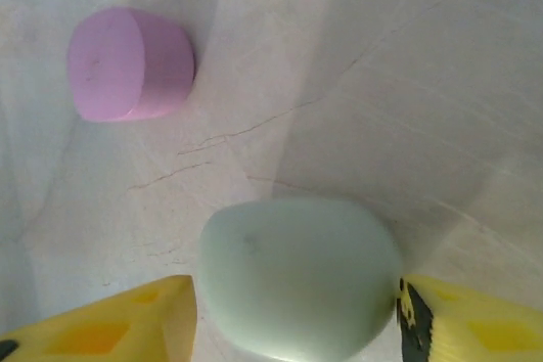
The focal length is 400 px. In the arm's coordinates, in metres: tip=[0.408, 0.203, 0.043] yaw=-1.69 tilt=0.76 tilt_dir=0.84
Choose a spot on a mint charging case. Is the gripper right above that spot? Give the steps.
Mint charging case: at (295, 278)
Going straight down, the gripper lands at: (296, 296)
Offset right in the image ≈ 0.001 m
Offset up in the image ≈ 0.004 m
Image right, in the arm's axes = (cos(yaw), sin(yaw)) = (cos(-1.69), sin(-1.69)) = (-0.119, -0.993)
Image up, in the arm's axes = (-sin(yaw), cos(yaw)) = (0.993, -0.119)
Move = offset right × image right + offset up × image up = 0.001 × (-0.119, -0.993) + 0.004 × (0.993, -0.119) = (0.004, -0.001) m
Target = tip + move = (0.408, 0.203) + (0.004, -0.001) = (0.412, 0.202) m
Distance to move = √(0.004² + (-0.001)²) = 0.004 m
Lined up (within 0.02 m)? 0.004 < 0.02, so yes
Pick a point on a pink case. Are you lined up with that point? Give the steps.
Pink case: at (131, 64)
Going straight down, the gripper lands at: (296, 296)
Offset right in the image ≈ -0.070 m
Offset up in the image ≈ 0.060 m
Image right, in the arm's axes = (cos(yaw), sin(yaw)) = (cos(-1.69), sin(-1.69)) = (-0.119, -0.993)
Image up, in the arm's axes = (-sin(yaw), cos(yaw)) = (0.993, -0.119)
Move = offset right × image right + offset up × image up = -0.070 × (-0.119, -0.993) + 0.060 × (0.993, -0.119) = (0.068, 0.062) m
Target = tip + move = (0.408, 0.203) + (0.068, 0.062) = (0.476, 0.265) m
Distance to move = √(0.068² + 0.062²) = 0.092 m
Lined up (within 0.02 m)? 0.092 ≥ 0.02, so no
